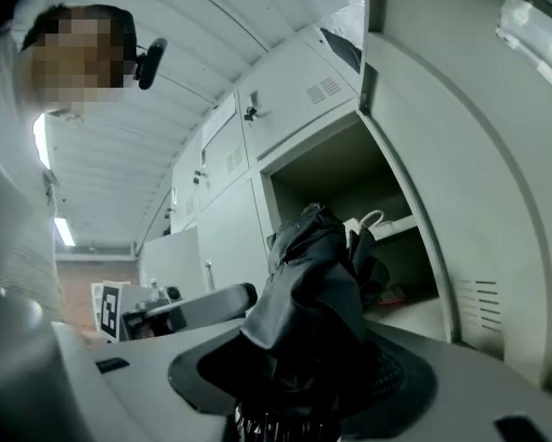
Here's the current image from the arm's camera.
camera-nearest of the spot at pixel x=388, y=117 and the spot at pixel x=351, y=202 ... The spot at pixel x=388, y=117.
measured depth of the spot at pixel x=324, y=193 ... 61.1cm.
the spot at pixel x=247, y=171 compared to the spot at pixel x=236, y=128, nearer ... The spot at pixel x=247, y=171.
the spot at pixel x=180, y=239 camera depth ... 54.6cm.
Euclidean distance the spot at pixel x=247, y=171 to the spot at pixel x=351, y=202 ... 43.7cm.
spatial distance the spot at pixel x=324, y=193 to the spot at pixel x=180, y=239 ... 55.3cm.
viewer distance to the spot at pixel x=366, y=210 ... 58.2cm.
